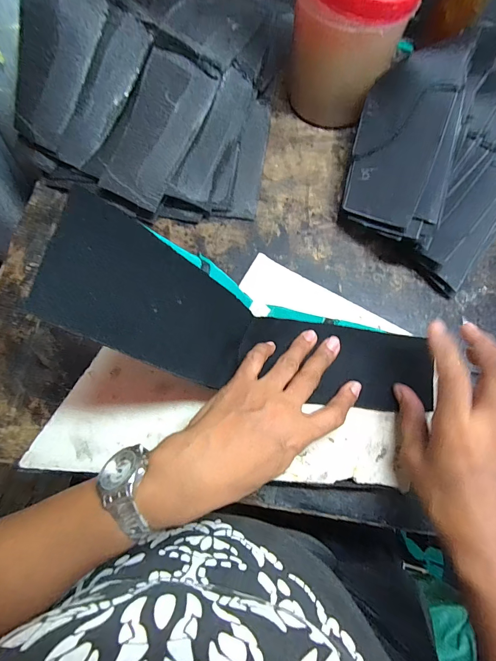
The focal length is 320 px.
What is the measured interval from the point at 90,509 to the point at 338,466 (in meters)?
0.191

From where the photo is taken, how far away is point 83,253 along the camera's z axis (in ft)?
0.535

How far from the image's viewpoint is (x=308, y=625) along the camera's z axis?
0.189 m

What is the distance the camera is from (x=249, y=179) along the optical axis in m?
0.384

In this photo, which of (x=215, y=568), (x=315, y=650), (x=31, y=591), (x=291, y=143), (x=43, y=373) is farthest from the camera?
(x=291, y=143)

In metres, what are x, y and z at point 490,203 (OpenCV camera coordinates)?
(0.254, -0.133, 0.339)

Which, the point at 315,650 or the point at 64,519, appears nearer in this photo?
the point at 315,650

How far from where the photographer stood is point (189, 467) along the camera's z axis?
0.203 metres

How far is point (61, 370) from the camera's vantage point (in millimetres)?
318

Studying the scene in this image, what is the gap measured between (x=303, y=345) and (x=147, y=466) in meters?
0.159

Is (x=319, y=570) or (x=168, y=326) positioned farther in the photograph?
(x=319, y=570)

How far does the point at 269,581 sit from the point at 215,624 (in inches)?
3.03

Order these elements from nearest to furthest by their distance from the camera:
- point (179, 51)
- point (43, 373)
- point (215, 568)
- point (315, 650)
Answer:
point (315, 650) < point (215, 568) < point (43, 373) < point (179, 51)

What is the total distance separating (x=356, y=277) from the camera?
0.353 metres

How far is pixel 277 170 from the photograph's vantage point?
0.393 m

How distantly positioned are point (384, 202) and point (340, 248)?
62mm

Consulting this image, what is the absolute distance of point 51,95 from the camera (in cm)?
35.7

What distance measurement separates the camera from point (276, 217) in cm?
37.4

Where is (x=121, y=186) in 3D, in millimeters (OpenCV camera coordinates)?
(-136, -155, 349)

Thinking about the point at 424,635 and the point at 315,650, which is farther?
the point at 424,635

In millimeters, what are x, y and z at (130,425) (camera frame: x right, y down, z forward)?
(-104, 84, 287)

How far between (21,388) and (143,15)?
1.379 ft

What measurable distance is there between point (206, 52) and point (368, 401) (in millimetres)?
398
